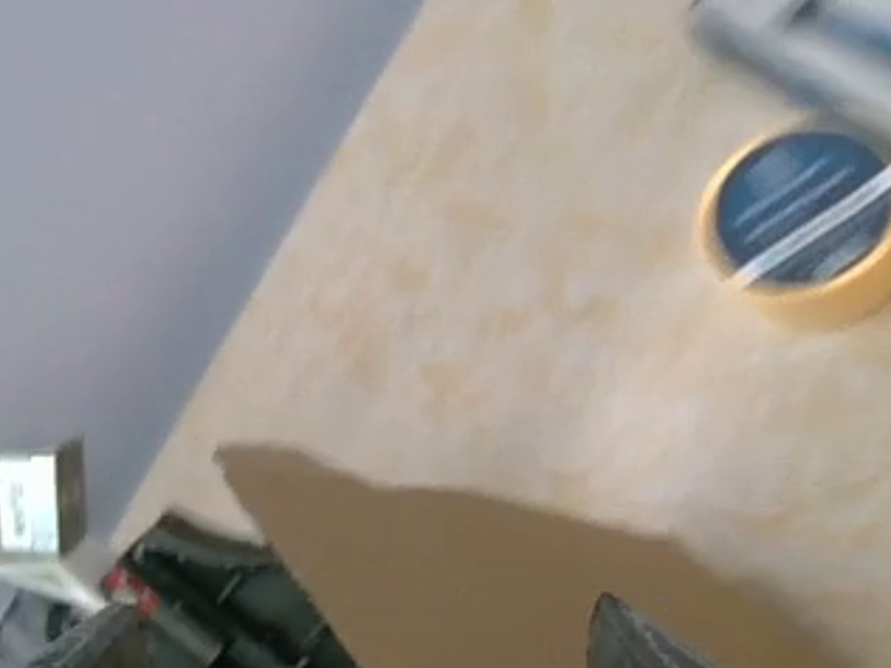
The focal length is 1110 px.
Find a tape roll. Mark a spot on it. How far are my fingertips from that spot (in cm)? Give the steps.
Where the fingertips would meet: at (369, 621), depth ≈ 14.9 cm
Tape roll: at (813, 209), depth ≈ 54.6 cm
Forward = object depth − fingertip depth = 54.6 − 14.9 = 39.7 cm
Right of the fingertips ≈ 21.0 cm
Down from the fingertips ≈ -15.0 cm
Straight-line distance = √(forward² + right² + down²) = √(39.7² + 21.0² + (-15.0)²) = 47.4 cm
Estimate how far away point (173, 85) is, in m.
0.785
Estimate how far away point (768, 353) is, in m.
0.576
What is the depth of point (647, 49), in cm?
69.5
